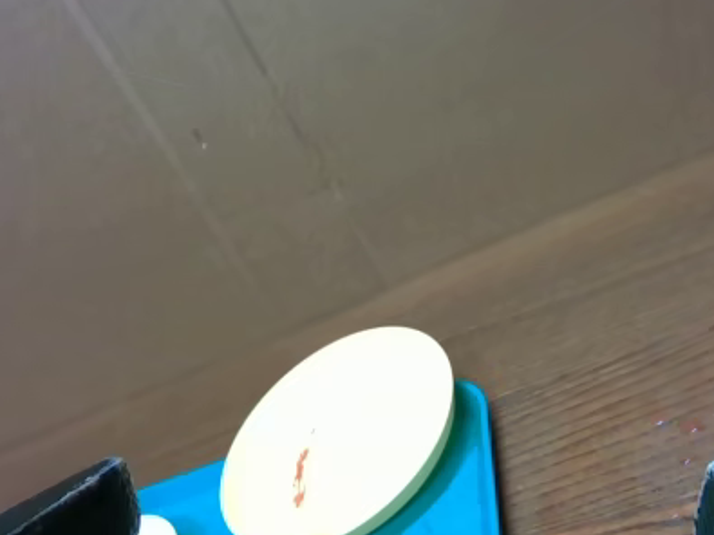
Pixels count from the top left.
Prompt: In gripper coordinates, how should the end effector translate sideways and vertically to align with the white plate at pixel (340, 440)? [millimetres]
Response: 56 mm to the left, then 216 mm down

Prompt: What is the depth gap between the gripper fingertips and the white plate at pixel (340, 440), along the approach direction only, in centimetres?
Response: around 27.0 cm

